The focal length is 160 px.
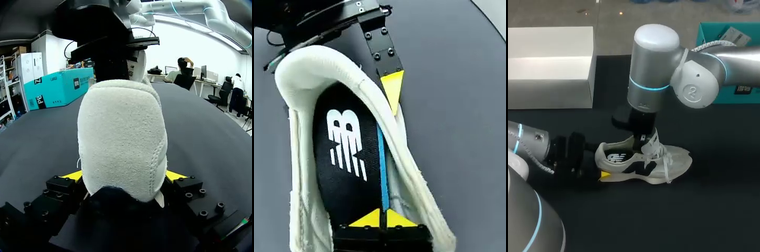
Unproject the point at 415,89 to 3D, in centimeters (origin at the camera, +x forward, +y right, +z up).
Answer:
(18.4, 4.2, 4.4)

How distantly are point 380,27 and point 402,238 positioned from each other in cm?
15.3

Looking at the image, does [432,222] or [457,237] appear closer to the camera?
[432,222]

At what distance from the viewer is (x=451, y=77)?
18.2cm

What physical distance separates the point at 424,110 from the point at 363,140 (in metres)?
0.09

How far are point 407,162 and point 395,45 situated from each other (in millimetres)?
178

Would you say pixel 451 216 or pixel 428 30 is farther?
pixel 428 30

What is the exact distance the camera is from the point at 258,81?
243 millimetres

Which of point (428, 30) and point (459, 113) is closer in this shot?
point (459, 113)

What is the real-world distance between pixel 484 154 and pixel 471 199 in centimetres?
5.4

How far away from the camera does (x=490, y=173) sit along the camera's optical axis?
0.485ft

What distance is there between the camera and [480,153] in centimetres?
15.5

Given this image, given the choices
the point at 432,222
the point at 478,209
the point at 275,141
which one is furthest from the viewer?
the point at 275,141

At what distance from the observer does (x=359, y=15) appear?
0.11m

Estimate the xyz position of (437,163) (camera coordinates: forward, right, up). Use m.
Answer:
(0.161, 0.062, -0.039)

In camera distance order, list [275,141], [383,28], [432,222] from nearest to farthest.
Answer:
[432,222] < [383,28] < [275,141]

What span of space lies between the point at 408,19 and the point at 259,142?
308 mm

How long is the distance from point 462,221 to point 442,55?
8.28 inches

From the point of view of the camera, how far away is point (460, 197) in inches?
5.81

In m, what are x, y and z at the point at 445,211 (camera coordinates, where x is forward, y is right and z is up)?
(0.146, 0.072, -0.092)

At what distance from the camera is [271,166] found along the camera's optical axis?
0.630 feet

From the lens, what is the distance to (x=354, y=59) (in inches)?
8.25

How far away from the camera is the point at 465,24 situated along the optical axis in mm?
202
